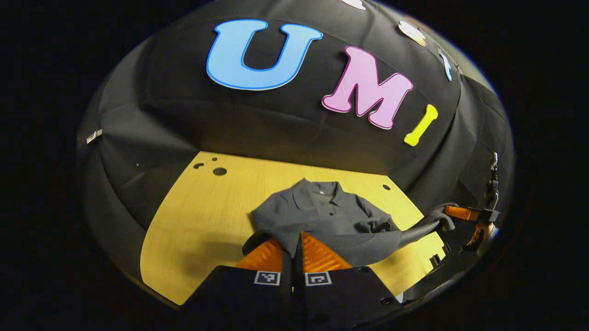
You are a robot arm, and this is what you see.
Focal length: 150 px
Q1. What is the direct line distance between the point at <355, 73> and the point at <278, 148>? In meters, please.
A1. 0.443

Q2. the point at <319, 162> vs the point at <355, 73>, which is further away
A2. point at <319, 162>

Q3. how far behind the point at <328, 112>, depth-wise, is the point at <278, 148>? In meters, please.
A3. 0.112

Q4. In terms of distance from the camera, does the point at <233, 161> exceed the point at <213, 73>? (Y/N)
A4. Y

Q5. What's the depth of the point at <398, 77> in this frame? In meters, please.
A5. 0.355

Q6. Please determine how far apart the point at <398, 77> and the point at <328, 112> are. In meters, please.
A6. 0.367

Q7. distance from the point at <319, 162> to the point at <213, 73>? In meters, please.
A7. 0.593

